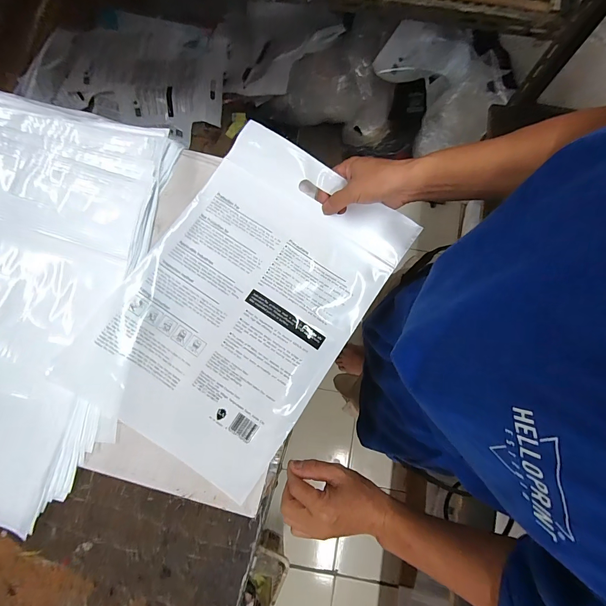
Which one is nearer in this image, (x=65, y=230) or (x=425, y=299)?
(x=425, y=299)

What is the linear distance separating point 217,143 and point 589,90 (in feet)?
4.281

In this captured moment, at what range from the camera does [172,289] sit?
0.461 metres

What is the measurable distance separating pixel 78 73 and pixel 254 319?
69.76 inches

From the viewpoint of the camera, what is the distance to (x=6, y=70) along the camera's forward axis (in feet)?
5.762

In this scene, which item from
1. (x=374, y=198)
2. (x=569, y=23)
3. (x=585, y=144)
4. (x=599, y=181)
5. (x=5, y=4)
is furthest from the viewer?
(x=5, y=4)

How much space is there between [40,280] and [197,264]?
20.9 centimetres

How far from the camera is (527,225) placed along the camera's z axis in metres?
0.254

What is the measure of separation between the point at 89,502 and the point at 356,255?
484mm

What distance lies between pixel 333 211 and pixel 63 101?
181.4 cm

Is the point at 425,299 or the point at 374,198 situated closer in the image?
the point at 425,299

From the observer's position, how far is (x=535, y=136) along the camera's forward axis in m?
0.347

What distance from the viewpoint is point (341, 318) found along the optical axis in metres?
0.453

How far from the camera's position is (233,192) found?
486 mm

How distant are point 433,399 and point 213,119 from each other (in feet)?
5.179

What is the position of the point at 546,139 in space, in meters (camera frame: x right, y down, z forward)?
(0.253, -0.169, 0.341)

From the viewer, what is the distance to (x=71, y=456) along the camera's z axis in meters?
0.428

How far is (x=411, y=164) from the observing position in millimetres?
390

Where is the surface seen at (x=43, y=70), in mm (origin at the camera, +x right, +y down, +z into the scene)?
(-1255, -1121, 1634)

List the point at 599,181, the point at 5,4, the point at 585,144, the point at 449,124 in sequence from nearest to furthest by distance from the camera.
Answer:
1. the point at 599,181
2. the point at 585,144
3. the point at 449,124
4. the point at 5,4

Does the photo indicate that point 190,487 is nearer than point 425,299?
No

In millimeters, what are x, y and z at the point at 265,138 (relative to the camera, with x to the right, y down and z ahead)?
(-53, -236, 478)

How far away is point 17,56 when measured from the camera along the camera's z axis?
5.708 ft
